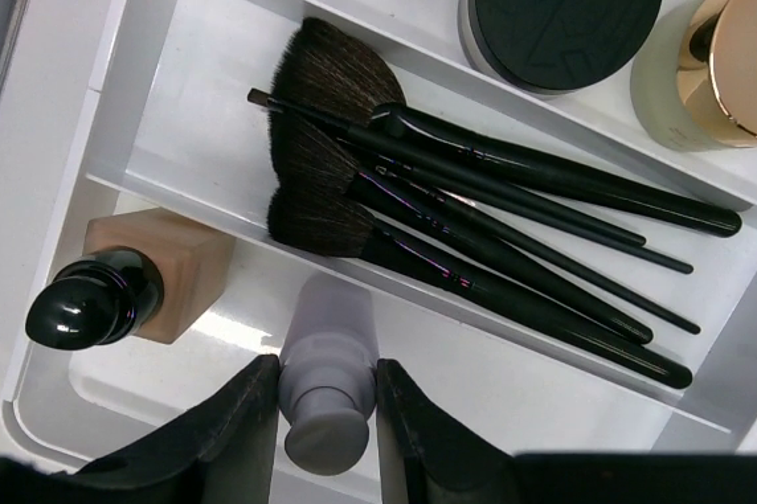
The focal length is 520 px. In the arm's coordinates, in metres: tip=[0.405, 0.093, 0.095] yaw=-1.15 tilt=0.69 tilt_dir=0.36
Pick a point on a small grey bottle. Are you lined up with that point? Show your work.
Small grey bottle: pixel (327, 318)
Spot straight below the gripper: (329, 368)
Error right in the picture ≈ 0.000 m
Error up in the picture ≈ 0.013 m
Picture right, in the arm's axes = (cos(yaw), sin(yaw)) = (cos(-1.15), sin(-1.15)) = (0.408, -0.913)
Picture up, in the arm's axes = (-sin(yaw), cos(yaw)) = (0.913, 0.408)
Move = error right × picture right + error up × picture up = 0.000 × (0.408, -0.913) + 0.013 × (0.913, 0.408) = (0.012, 0.005) m
Target = tip + move = (0.405, 0.093) + (0.012, 0.005) = (0.417, 0.098) m
Distance to move = √(0.012² + 0.005²) = 0.013 m
Lined up (within 0.02 m)? 0.013 < 0.02, so yes
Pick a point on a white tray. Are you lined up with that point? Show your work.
White tray: pixel (129, 381)
Spot straight below the gripper: (329, 368)
Error right in the picture ≈ -0.087 m
Error up in the picture ≈ -0.029 m
Picture right, in the arm's axes = (cos(yaw), sin(yaw)) = (cos(-1.15), sin(-1.15)) = (0.408, -0.913)
Picture up, in the arm's axes = (-sin(yaw), cos(yaw)) = (0.913, 0.408)
Move = error right × picture right + error up × picture up = -0.087 × (0.408, -0.913) + (-0.029) × (0.913, 0.408) = (-0.062, 0.068) m
Target = tip + move = (0.405, 0.093) + (-0.062, 0.068) = (0.343, 0.161) m
Distance to move = √((-0.062)² + 0.068²) = 0.092 m
Lined up (within 0.02 m)? 0.092 ≥ 0.02, so no
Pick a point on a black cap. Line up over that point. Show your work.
Black cap: pixel (142, 291)
Spot straight below the gripper: (329, 368)
Error right in the picture ≈ -0.048 m
Error up in the picture ≈ 0.024 m
Picture right, in the arm's axes = (cos(yaw), sin(yaw)) = (cos(-1.15), sin(-1.15)) = (0.408, -0.913)
Picture up, in the arm's axes = (-sin(yaw), cos(yaw)) = (0.913, 0.408)
Move = error right × picture right + error up × picture up = -0.048 × (0.408, -0.913) + 0.024 × (0.913, 0.408) = (0.002, 0.054) m
Target = tip + move = (0.405, 0.093) + (0.002, 0.054) = (0.407, 0.147) m
Distance to move = √(0.002² + 0.054²) = 0.054 m
Lined up already (within 0.02 m)? 0.054 ≥ 0.02, so no
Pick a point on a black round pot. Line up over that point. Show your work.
Black round pot: pixel (559, 31)
Spot straight below the gripper: (329, 368)
Error right in the picture ≈ 0.077 m
Error up in the picture ≈ 0.104 m
Picture right, in the arm's axes = (cos(yaw), sin(yaw)) = (cos(-1.15), sin(-1.15)) = (0.408, -0.913)
Picture up, in the arm's axes = (-sin(yaw), cos(yaw)) = (0.913, 0.408)
Move = error right × picture right + error up × picture up = 0.077 × (0.408, -0.913) + 0.104 × (0.913, 0.408) = (0.126, -0.028) m
Target = tip + move = (0.405, 0.093) + (0.126, -0.028) = (0.531, 0.065) m
Distance to move = √(0.126² + (-0.028)²) = 0.129 m
Lined up already (within 0.02 m)? 0.129 ≥ 0.02, so no
